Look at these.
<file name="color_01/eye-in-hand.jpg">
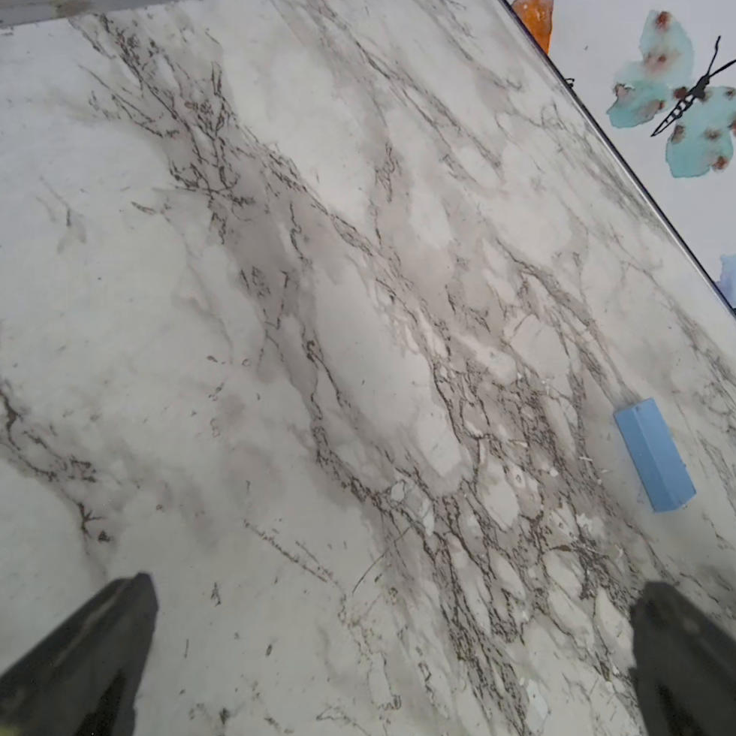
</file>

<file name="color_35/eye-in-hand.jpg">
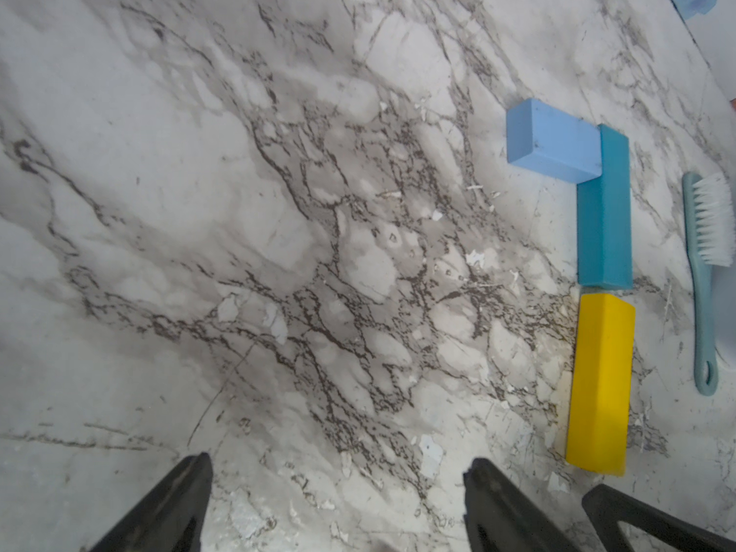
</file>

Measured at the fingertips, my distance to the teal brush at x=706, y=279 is 33.9 cm.
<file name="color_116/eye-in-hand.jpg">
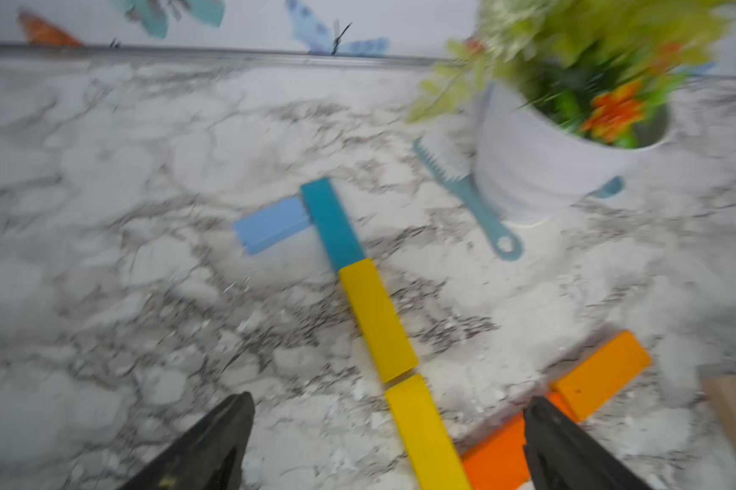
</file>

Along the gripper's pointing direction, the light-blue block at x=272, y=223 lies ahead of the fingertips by 16.8 cm.
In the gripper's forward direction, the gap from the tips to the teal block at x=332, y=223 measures 17.4 cm.
